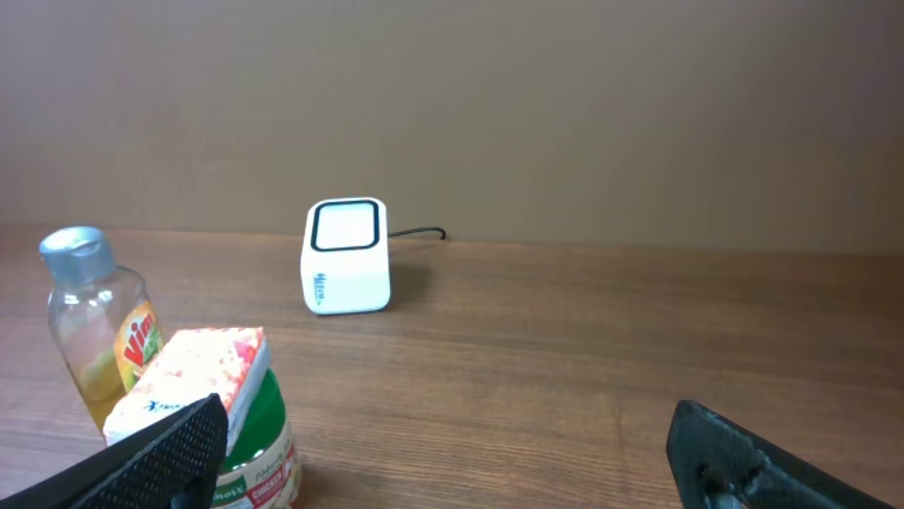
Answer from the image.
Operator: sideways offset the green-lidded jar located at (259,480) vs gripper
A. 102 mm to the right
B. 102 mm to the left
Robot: B
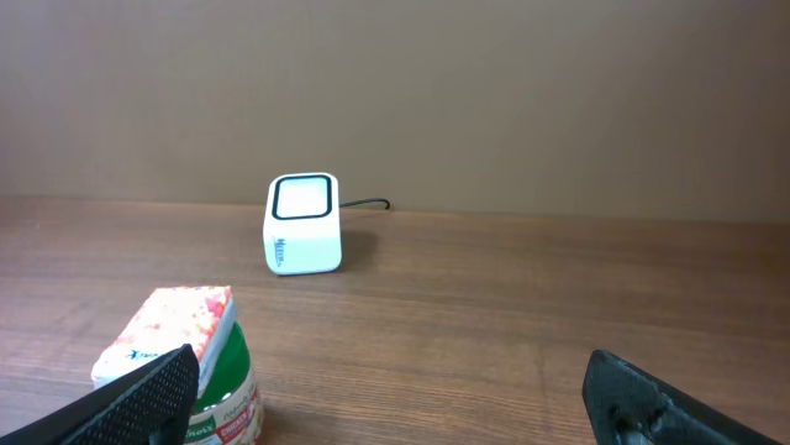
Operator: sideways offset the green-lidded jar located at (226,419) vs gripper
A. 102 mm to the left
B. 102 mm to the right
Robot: A
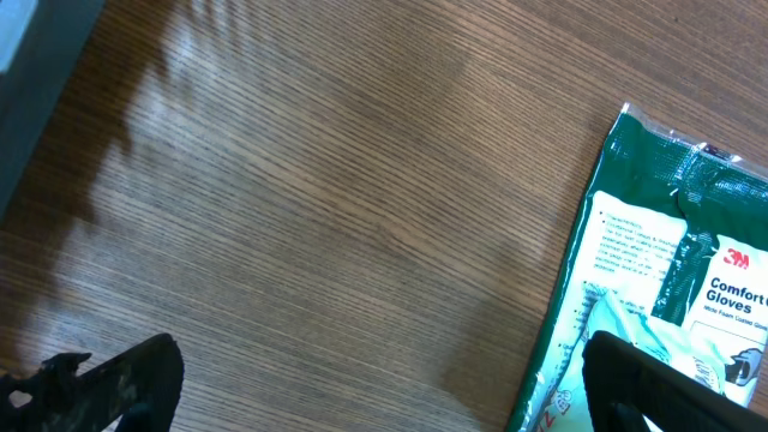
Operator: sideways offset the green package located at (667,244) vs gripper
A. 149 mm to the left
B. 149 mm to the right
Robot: B
